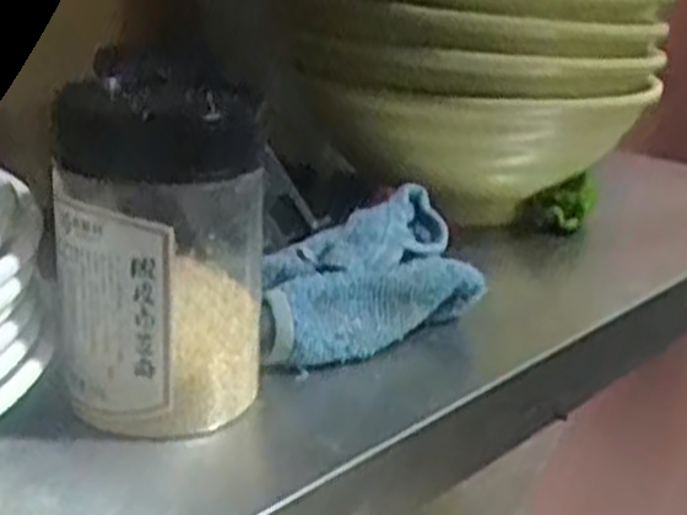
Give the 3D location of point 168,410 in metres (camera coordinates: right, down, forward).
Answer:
(-0.055, 0.048, 0.306)

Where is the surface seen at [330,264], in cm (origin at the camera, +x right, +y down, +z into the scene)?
(-0.5, 0.3, 38.3)

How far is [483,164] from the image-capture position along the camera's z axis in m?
0.479

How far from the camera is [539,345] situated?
54.7 centimetres

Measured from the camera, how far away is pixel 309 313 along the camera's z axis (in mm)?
359

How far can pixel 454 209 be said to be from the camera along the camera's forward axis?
0.516 meters

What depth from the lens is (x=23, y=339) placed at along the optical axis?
0.975ft

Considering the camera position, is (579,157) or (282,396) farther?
(579,157)

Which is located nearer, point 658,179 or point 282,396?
point 282,396

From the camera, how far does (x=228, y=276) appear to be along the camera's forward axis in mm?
348

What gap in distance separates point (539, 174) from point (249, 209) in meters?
0.228

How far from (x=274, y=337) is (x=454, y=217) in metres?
0.195

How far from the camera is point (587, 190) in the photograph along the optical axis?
0.523m

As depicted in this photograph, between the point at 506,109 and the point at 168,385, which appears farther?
the point at 506,109

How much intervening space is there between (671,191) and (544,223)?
5.04 inches

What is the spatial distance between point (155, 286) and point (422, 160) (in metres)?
0.225

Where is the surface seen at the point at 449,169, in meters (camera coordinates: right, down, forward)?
(0.053, -0.044, 0.487)

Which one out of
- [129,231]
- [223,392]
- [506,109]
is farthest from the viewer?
[506,109]

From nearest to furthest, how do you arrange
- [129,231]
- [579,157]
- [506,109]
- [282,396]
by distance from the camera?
[129,231]
[282,396]
[506,109]
[579,157]

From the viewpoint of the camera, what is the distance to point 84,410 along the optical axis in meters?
0.314

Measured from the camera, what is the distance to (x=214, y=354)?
31.7 centimetres

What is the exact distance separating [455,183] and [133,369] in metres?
0.241
